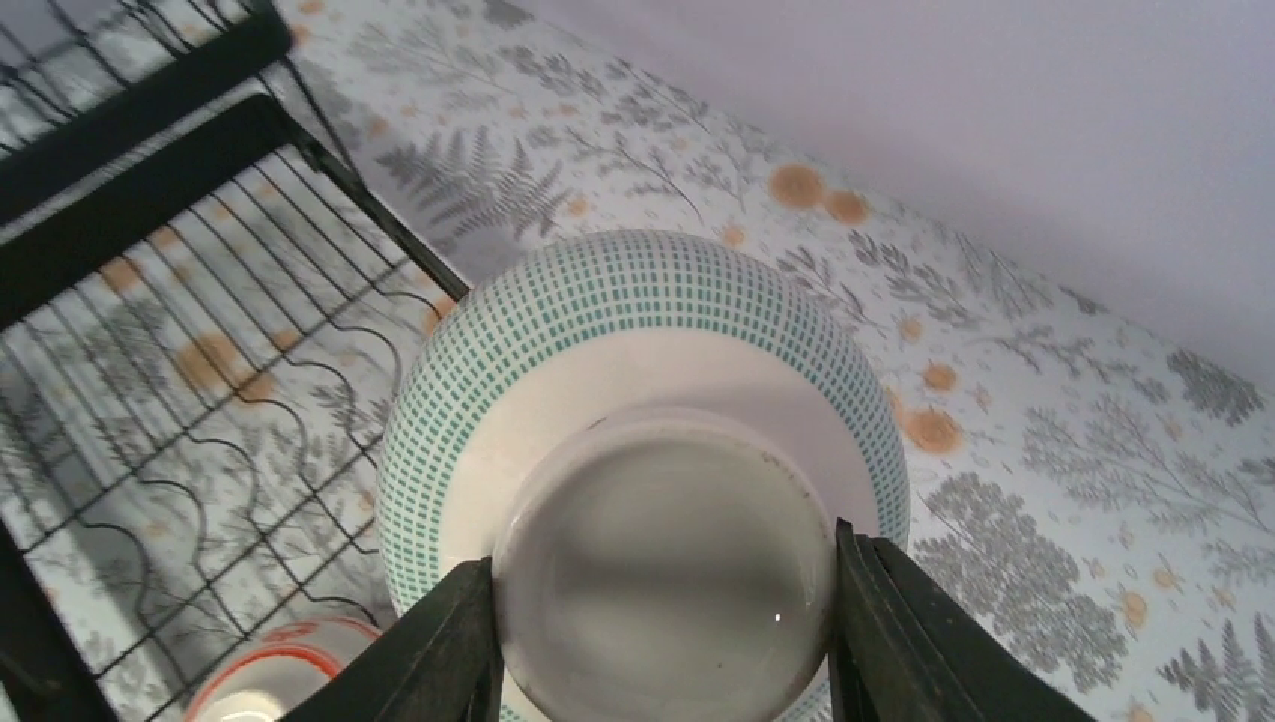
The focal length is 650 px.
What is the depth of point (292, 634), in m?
0.316
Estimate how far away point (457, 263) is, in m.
0.461
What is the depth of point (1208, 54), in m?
0.293
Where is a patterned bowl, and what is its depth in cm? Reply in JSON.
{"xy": [635, 319], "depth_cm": 10.1}
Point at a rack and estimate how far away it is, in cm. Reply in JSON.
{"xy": [214, 269], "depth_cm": 46.3}
